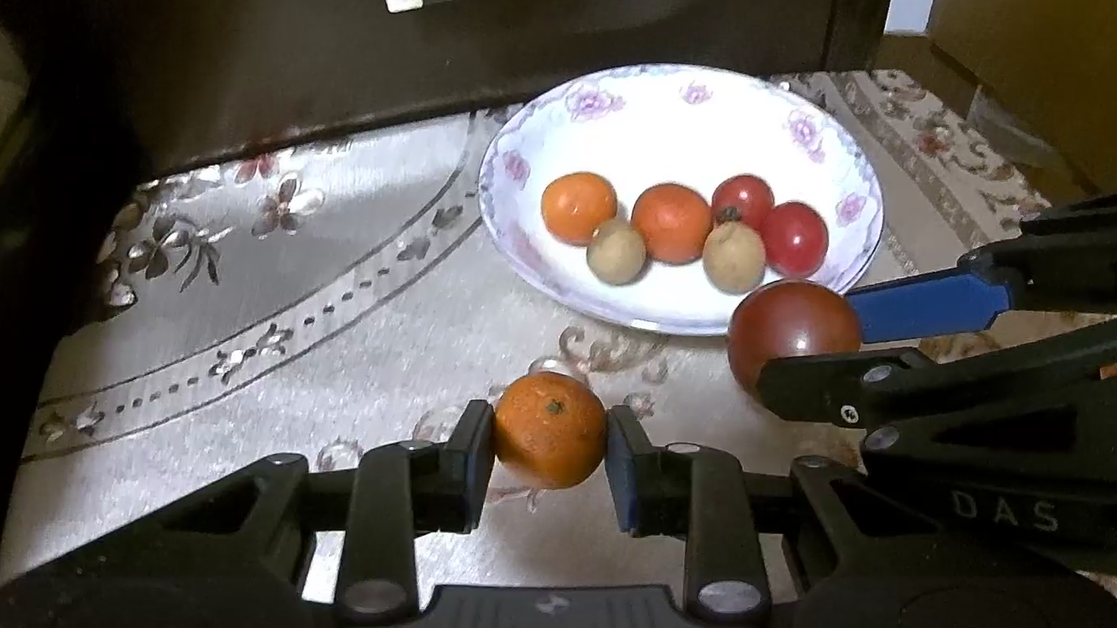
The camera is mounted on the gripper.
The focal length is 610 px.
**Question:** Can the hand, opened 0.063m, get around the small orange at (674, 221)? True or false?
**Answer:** True

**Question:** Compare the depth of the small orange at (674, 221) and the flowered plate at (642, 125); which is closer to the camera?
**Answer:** The small orange, it seems.

